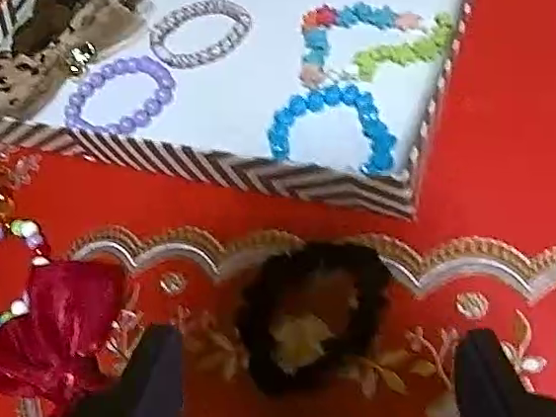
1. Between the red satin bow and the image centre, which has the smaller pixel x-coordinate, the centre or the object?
the object
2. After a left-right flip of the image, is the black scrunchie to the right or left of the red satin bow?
left
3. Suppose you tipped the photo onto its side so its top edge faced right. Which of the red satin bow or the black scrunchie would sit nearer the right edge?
the black scrunchie
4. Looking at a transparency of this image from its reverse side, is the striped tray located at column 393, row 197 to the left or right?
left
